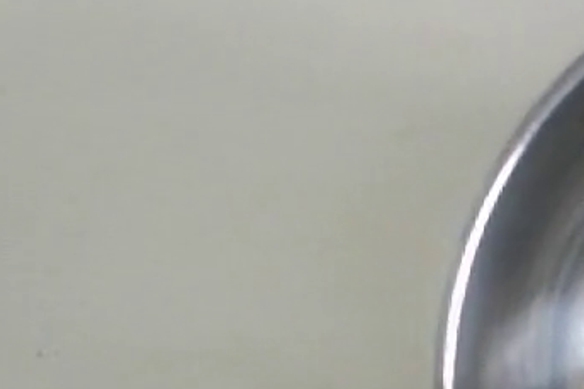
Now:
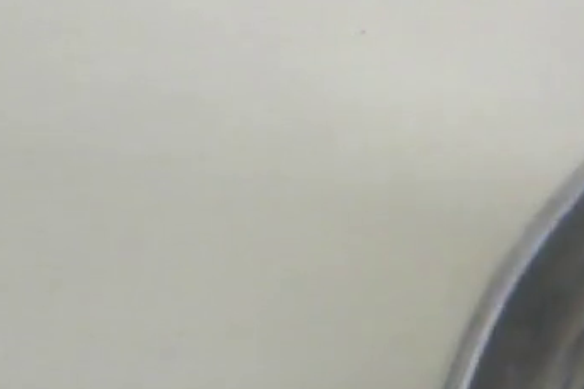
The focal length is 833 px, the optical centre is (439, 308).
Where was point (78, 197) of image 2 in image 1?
[208, 174]
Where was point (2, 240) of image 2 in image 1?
[142, 208]
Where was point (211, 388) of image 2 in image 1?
[314, 342]
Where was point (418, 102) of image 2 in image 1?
[503, 103]
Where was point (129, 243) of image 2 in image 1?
[250, 215]
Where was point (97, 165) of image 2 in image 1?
[225, 147]
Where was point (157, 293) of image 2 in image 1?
[271, 259]
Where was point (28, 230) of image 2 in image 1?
[164, 200]
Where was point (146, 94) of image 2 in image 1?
[269, 87]
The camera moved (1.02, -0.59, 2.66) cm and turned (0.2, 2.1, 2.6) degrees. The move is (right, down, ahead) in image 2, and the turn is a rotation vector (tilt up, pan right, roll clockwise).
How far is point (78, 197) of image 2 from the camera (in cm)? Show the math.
Match in image 1: (208, 174)
Lens distortion: small
Without the rotation = (208, 174) rotated by (-0.2, -2.1, -2.6) degrees = (169, 187)
Shift in x = 169 − 78 = 91 px
Pixels from centre = 169 − 439 = -270 px
Depth = (focal length × move right − pixels from centre × move ahead) ÷ shift = (833 × 1.02 − (-270) × 2.66) ÷ 91 = (849.66 − (-718.2)) ÷ 91 = 1567.86 ÷ 91 = 17.2 cm
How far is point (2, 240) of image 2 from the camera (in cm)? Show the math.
Match in image 1: (142, 208)
Lens distortion: small
Without the rotation = (142, 208) rotated by (-0.2, -2.1, -2.6) degrees = (103, 224)
Shift in x = 103 − 2 = 101 px
Pixels from centre = 103 − 439 = -336 px
Depth = (focal length × move right − pixels from centre × move ahead) ÷ shift = (833 × 1.02 − (-336) × 2.66) ÷ 101 = (849.66 − (-893.76)) ÷ 101 = 1743.42 ÷ 101 = 17.3 cm
